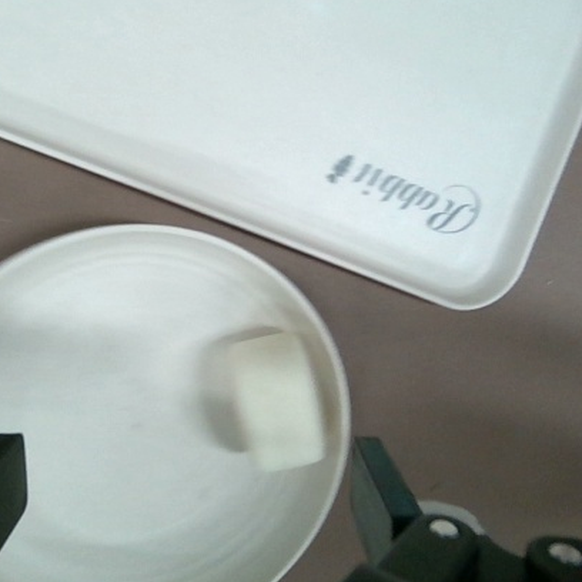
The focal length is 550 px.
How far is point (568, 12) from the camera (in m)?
0.285
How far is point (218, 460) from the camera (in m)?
0.277
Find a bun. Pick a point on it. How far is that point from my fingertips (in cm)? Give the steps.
Where the fingertips would meet: pixel (188, 469), depth ≈ 16.4 cm
Bun: pixel (268, 397), depth ≈ 25.6 cm
Forward = object depth - fingertip depth = 25.6 - 16.4 = 9.2 cm
Right of the fingertips ≈ 3.2 cm
Down from the fingertips ≈ 0.1 cm
Distance = √(forward² + right² + down²) = √(9.2² + 3.2² + 0.1²) = 9.7 cm
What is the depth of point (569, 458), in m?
0.327
